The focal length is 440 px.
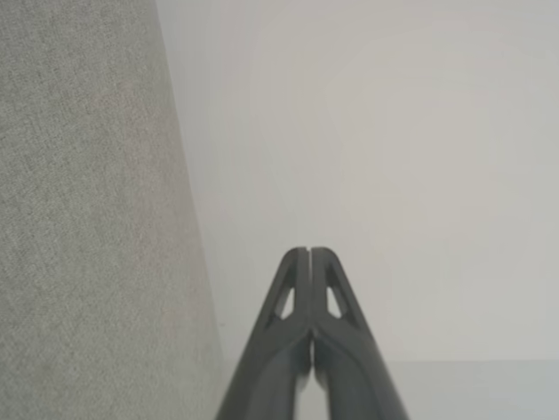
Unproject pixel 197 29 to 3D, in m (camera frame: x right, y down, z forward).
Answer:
(-0.097, -0.215, 0.516)

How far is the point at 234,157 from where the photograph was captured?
601mm

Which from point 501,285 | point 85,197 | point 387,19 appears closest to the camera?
point 85,197

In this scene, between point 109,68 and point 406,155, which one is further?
point 406,155

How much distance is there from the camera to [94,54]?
257mm

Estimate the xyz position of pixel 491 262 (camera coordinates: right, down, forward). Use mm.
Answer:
(300, 74, 596)

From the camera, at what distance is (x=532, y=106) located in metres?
0.461

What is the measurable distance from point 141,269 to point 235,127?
0.301 metres

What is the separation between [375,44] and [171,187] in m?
0.281

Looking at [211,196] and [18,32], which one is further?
[211,196]

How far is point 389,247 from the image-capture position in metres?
0.627

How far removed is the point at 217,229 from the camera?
0.678 m

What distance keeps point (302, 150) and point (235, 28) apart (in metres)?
0.172

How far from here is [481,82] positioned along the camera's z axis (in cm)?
47.1

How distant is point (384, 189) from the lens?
22.80 inches

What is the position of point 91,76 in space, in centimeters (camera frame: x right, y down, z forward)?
(-10.8, -7.7, 25.5)

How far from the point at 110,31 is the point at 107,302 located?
169mm

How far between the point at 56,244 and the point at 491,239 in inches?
20.95

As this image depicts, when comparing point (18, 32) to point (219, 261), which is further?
point (219, 261)

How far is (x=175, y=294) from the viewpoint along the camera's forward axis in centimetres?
38.6

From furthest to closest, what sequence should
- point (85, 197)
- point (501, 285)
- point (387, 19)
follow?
point (501, 285) > point (387, 19) > point (85, 197)

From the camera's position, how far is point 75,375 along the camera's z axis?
24.3cm

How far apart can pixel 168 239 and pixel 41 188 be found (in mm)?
164
